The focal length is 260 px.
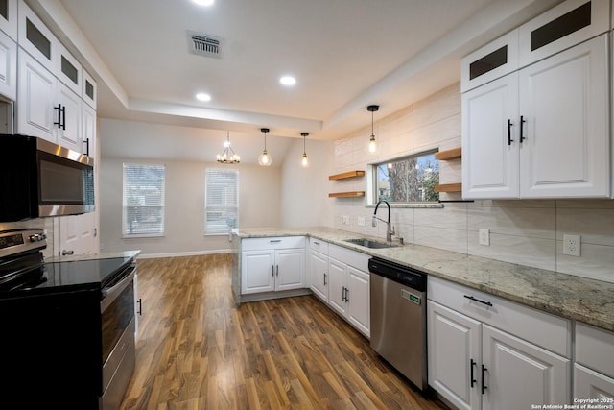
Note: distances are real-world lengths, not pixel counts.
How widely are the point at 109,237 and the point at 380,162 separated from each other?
6164 mm

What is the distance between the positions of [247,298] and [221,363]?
54.5 inches

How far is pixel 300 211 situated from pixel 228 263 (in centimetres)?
198

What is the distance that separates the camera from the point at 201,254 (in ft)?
21.7

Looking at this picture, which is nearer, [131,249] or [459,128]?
[459,128]

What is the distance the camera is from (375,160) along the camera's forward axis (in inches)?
132

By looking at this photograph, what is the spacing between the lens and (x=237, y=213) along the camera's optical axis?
7.00 metres

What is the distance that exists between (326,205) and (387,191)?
1.49m

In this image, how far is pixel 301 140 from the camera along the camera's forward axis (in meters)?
5.80

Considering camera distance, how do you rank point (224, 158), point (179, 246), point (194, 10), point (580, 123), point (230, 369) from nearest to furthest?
point (580, 123) < point (194, 10) < point (230, 369) < point (224, 158) < point (179, 246)

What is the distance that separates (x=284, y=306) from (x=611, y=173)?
311cm

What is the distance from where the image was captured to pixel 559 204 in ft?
5.20

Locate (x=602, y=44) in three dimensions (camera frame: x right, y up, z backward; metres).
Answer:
(1.37, 0.75, -1.21)

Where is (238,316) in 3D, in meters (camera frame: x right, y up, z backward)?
(-0.81, -1.32, -3.07)

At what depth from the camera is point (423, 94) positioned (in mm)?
2484

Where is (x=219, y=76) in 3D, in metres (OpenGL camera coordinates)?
(-0.84, 1.22, -2.47)

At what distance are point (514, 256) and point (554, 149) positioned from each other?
803 millimetres

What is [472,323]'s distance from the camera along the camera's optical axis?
146 cm

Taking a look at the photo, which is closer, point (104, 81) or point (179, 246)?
point (104, 81)

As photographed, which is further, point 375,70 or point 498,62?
point 375,70

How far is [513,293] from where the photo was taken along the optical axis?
1249 mm

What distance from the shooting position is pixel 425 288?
1.74 m

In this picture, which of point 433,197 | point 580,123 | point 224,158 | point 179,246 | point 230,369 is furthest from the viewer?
point 179,246
